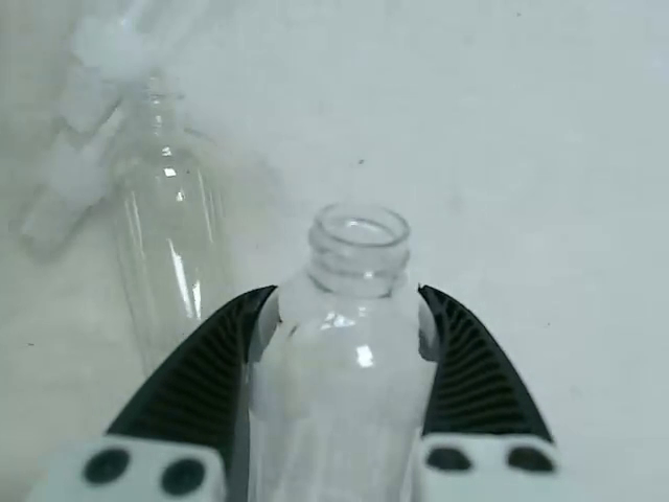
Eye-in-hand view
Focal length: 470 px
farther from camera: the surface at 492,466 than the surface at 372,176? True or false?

False

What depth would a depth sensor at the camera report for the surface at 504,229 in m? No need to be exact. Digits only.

0.19

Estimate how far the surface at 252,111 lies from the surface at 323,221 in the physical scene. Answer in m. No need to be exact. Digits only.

0.05

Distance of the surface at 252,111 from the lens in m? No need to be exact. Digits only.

0.18

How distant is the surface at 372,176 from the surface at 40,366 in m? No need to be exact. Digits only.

0.16

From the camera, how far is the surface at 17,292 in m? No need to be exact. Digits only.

0.19

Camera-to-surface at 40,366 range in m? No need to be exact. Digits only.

0.19

